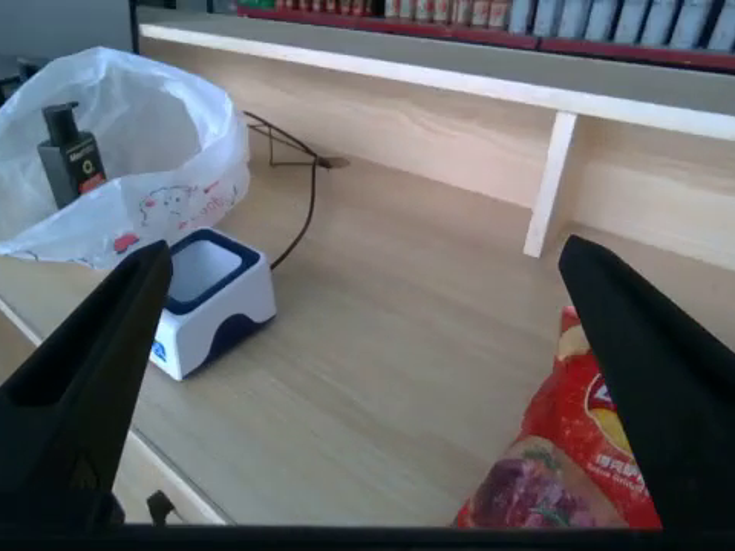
The z-distance from the camera to point (x=443, y=456) is 326 millimeters.
Of point (x=660, y=345) and point (x=189, y=92), the one farther from the camera is point (x=189, y=92).
Comparing how far point (x=495, y=37) and point (x=351, y=288) are from the camera, the nearer is point (x=351, y=288).
The camera depth at point (x=31, y=524) is 57 millimeters.
